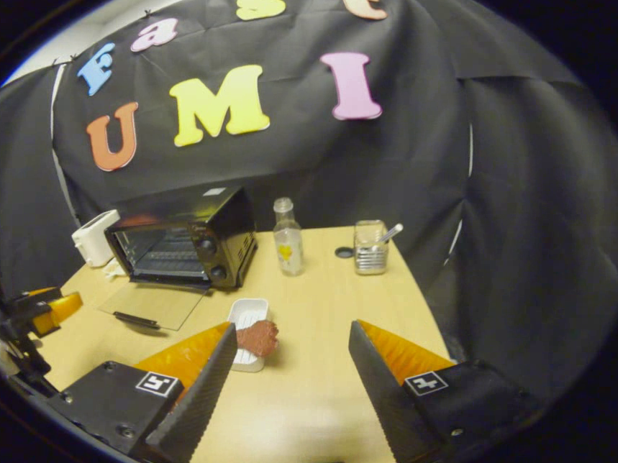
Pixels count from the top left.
Input: Distance of the black electric oven at pixel column 184, row 242 from the lens?
(A) 594 millimeters
(B) 1080 millimeters
Output: (A)
Input: Compute the depth of the spoon at pixel column 393, row 232 in camera coordinates.
(A) 798 millimeters
(B) 416 millimeters
Output: (B)
Input: Please determine whether the white dish at pixel column 247, row 310 is closer to the camera than pixel column 114, row 275.
(A) No
(B) Yes
Output: (B)
Input: The white toaster at pixel column 93, row 237 — depth?
(A) 551 millimeters
(B) 219 millimeters
(C) 348 millimeters
Output: (A)
Input: Let me know the depth of the small dark cap at pixel column 343, row 252.
(A) 270 millimeters
(B) 562 millimeters
Output: (B)
Input: Depth estimate for pixel column 334, row 65, please.
(A) 586 millimeters
(B) 1393 millimeters
(C) 904 millimeters
(D) 2147 millimeters
Output: (A)
Input: Do you think pixel column 360, row 249 or pixel column 354, row 70 is closer to the camera?
(A) pixel column 360, row 249
(B) pixel column 354, row 70
Output: (A)
